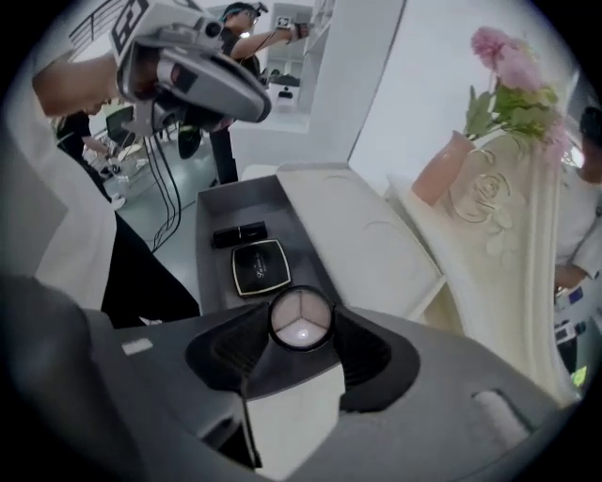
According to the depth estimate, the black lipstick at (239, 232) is 19 cm from the camera.
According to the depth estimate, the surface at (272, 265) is 17 cm from the camera.
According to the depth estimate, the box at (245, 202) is 22 cm from the camera.
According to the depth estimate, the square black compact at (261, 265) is 16 cm from the camera.
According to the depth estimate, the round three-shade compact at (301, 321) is 9 cm from the camera.
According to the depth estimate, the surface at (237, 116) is 9 cm from the camera.
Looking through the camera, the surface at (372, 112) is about 48 cm away.
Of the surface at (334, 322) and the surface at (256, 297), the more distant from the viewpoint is the surface at (256, 297).
